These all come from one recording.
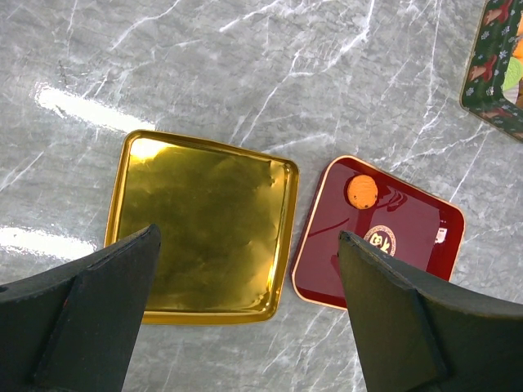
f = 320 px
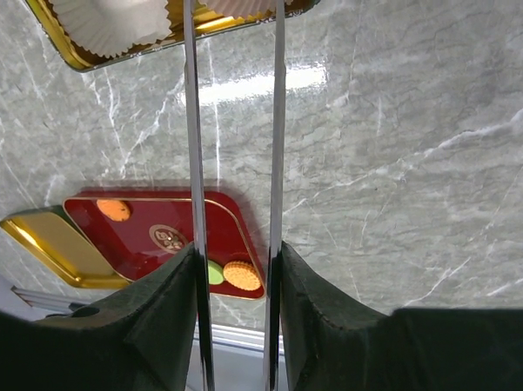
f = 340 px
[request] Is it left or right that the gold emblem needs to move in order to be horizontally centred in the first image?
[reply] Left.
